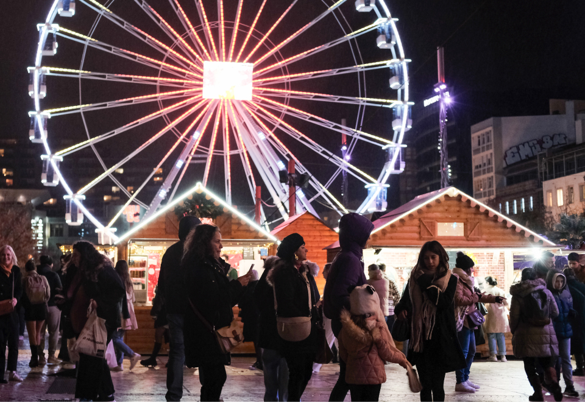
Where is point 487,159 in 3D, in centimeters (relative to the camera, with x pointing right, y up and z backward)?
(2019, 432, -7444)

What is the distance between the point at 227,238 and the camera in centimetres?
1773

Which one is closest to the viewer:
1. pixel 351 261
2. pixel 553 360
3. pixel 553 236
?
pixel 351 261

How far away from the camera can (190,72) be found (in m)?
21.6

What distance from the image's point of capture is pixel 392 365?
13.4 meters

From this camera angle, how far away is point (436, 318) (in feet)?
20.7

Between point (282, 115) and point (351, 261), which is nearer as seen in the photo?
point (351, 261)

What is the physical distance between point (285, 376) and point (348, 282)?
160 centimetres

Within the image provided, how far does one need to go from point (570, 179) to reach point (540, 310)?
161 feet

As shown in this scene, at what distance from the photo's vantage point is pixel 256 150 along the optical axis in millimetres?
22453

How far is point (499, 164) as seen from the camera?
72.0 m

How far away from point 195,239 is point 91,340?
1.98 meters

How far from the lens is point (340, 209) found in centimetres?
2206

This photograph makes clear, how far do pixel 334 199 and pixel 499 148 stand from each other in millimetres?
54616

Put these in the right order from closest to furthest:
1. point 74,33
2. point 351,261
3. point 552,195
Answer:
point 351,261 → point 74,33 → point 552,195

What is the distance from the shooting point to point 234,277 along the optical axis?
16.1m

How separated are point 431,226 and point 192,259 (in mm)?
12442

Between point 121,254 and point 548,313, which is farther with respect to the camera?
point 121,254

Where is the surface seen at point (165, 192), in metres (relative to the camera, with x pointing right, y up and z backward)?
(-3.57, 0.23, -20.20)

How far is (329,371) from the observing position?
12.2 metres

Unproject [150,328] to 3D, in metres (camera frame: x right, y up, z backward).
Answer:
(-2.99, -2.68, -15.11)

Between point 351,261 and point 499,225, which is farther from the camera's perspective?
point 499,225

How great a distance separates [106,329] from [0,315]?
2.82 metres
